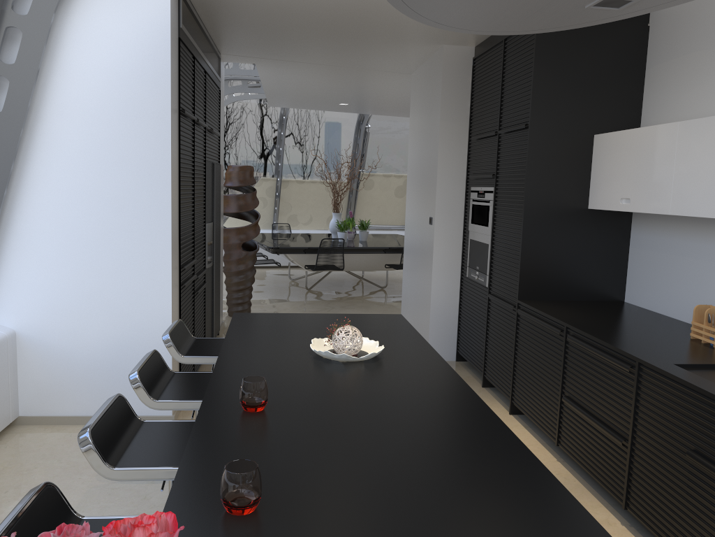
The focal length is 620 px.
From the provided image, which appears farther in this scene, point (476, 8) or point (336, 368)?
point (336, 368)

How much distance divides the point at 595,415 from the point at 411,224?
3770 millimetres

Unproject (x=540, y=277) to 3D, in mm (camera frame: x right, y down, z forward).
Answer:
(1306, 62, 4428)

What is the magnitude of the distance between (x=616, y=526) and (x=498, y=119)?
10.0ft

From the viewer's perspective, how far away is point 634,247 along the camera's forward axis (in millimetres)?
4424

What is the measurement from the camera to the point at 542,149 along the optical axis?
170 inches

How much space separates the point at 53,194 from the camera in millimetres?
3891

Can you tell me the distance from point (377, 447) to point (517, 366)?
9.28 ft

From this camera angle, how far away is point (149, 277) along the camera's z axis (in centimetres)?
401

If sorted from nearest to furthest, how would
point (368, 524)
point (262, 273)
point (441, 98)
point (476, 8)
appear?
1. point (476, 8)
2. point (368, 524)
3. point (441, 98)
4. point (262, 273)

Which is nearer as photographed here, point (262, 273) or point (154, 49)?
point (154, 49)

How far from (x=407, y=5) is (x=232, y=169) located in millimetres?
6398

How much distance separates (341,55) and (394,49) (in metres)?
0.60

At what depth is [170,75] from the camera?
12.7 feet

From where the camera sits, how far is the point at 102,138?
3.87 m

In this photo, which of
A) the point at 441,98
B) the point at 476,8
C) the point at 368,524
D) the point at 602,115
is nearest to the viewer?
the point at 476,8

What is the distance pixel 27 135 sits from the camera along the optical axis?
151 inches

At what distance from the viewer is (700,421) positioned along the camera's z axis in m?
2.52

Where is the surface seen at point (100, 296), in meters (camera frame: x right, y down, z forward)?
(-1.66, 0.18, 4.00)

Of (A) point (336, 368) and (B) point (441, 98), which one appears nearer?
(A) point (336, 368)

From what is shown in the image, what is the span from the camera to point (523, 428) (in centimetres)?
428

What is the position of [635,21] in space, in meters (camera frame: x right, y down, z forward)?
(1.92, -1.70, 4.27)

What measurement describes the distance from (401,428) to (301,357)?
34.5 inches
